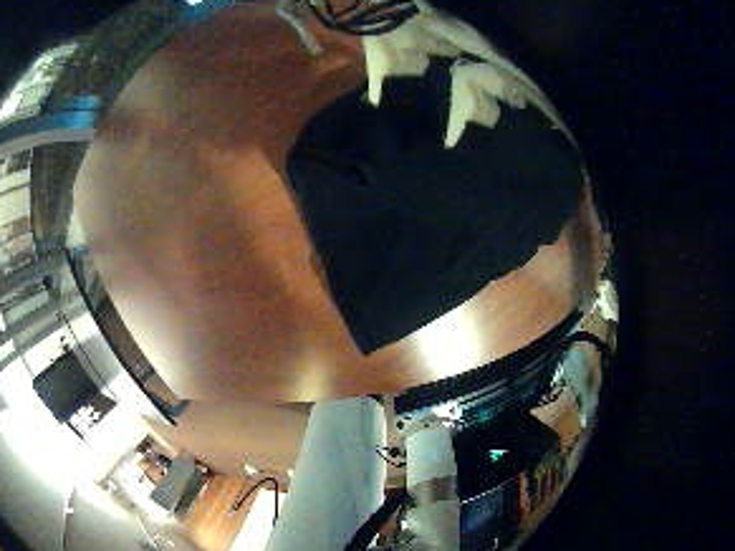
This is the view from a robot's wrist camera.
[INFO] the spot at pixel <145, 168> z-depth: 108 mm
[INFO] distance from camera to the spot at pixel <253, 413>: 1246 mm
[INFO] distance camera to the spot at pixel <334, 337>: 198 mm
[INFO] the spot at pixel <291, 443> depth: 1424 mm
[INFO] the spot at pixel <135, 382> compared to the spot at pixel <385, 200>, nearer: the spot at pixel <385, 200>
[INFO] depth reading for the spot at pixel <284, 198>: 154 mm
